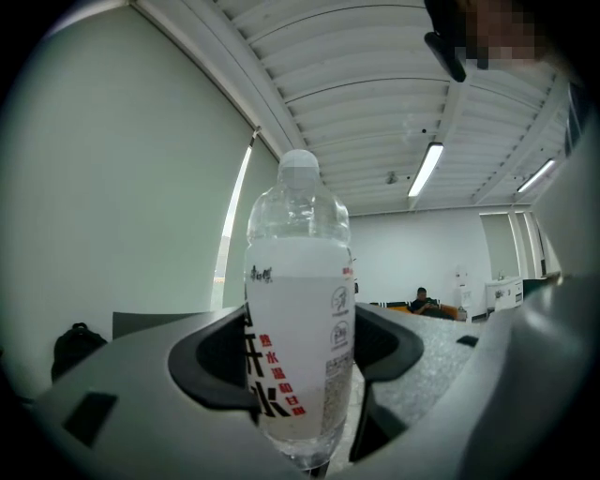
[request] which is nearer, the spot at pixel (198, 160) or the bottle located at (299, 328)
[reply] bottle located at (299, 328)
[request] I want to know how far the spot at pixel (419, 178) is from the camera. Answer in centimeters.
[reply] 173.4
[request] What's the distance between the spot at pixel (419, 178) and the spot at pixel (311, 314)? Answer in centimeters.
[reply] 268.2
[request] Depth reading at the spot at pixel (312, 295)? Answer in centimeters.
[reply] 7.0
